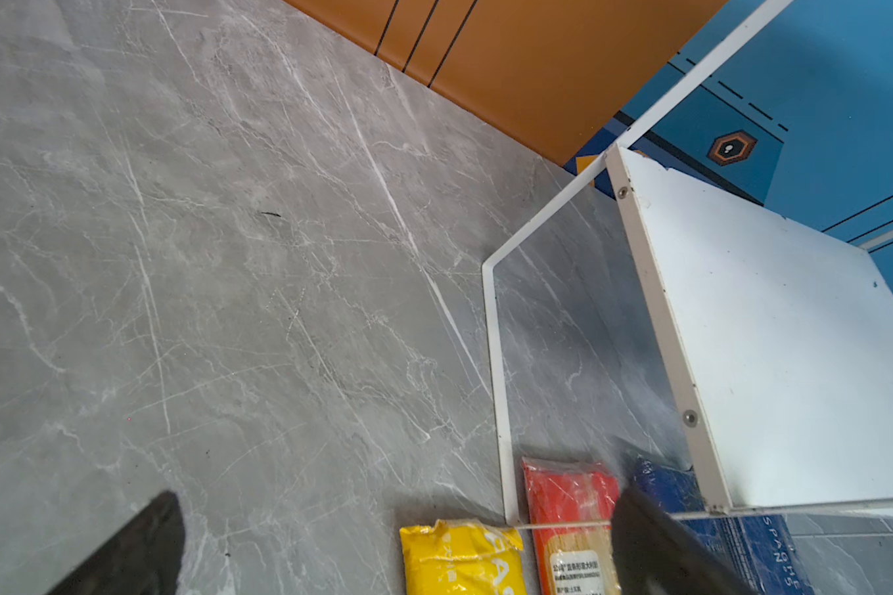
Do we move right or left to line up with the yellow bag near [462, 558]?
[1] left [2] right
[2]
The yellow bag near [462, 558] — how far ahead of the fingertips along the approach axis?
[1] 49.0 cm [2] 10.1 cm [3] 22.3 cm
[2]
